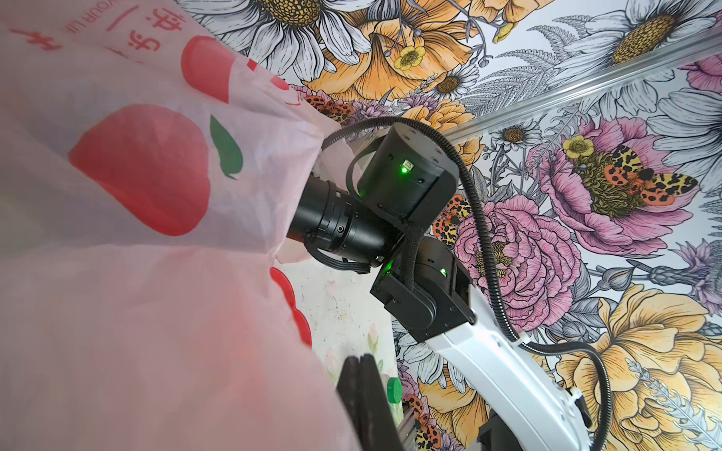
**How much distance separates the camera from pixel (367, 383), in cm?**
I'd estimate 7.5 centimeters.

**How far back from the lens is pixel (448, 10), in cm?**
Looks like 46.3 centimeters.

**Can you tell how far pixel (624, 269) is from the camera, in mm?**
622 millimeters.

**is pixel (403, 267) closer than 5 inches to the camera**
no

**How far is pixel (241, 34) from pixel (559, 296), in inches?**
~34.4 inches

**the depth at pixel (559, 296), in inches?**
That's 26.6 inches.

